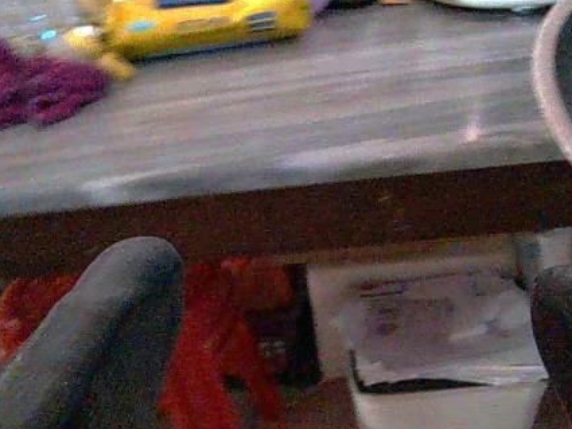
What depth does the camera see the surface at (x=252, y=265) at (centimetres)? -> 102.6 centimetres.
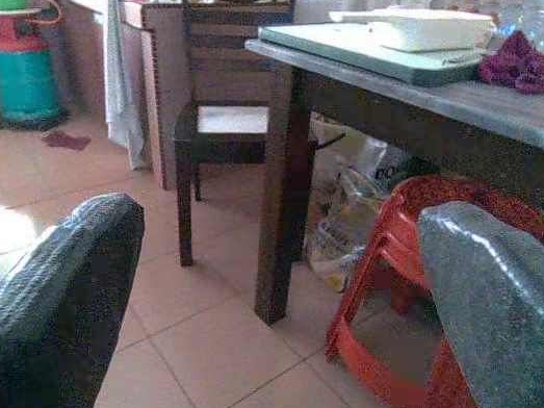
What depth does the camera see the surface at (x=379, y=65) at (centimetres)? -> 61.9 centimetres.
